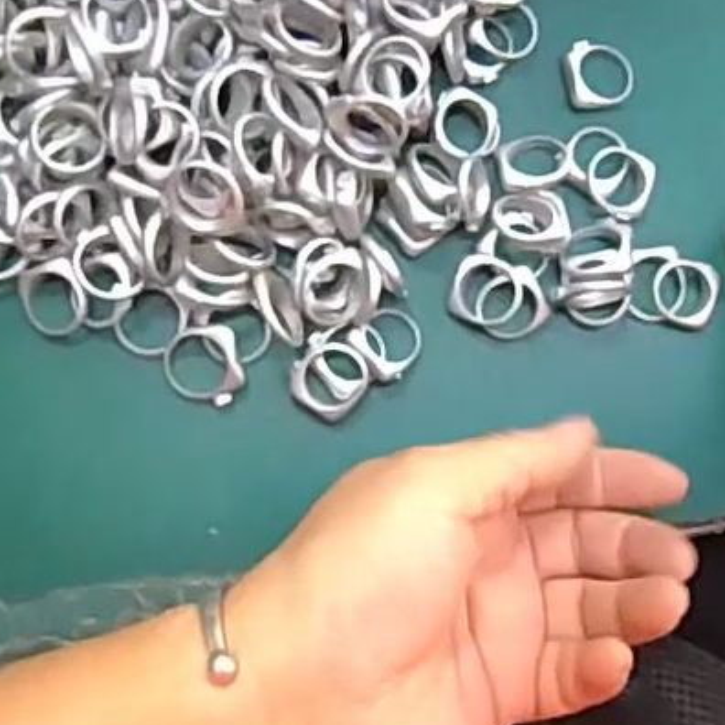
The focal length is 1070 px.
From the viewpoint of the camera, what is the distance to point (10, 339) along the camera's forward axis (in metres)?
0.324

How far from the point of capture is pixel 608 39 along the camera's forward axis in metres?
0.341

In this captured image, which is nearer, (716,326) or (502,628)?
(502,628)

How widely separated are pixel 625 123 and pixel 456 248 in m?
0.071

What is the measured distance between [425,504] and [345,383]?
7.7 centimetres

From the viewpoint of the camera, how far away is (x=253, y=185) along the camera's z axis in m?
0.300

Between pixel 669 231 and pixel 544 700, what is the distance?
5.91 inches

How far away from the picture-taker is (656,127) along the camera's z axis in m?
0.338

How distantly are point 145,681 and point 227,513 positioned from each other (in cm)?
8.0

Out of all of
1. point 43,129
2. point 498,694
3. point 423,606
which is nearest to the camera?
point 423,606

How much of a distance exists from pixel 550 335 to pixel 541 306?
0.011 m

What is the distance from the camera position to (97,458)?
32.1 cm

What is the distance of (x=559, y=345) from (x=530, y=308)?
1.5 cm

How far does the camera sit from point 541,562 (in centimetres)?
30.0

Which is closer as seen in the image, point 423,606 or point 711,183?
point 423,606

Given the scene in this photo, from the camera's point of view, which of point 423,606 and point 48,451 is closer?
point 423,606

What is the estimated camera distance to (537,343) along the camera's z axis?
12.93 inches

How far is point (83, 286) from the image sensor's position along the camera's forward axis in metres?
0.317

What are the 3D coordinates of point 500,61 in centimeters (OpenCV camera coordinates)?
(4.4, -9.6, 33.3)

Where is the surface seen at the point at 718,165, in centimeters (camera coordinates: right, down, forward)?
(11.6, -6.4, 33.8)

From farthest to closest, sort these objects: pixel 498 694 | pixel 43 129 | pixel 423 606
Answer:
pixel 43 129
pixel 498 694
pixel 423 606

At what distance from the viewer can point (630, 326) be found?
330 millimetres

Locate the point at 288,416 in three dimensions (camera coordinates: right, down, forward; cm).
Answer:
(-2.2, 1.6, 32.2)
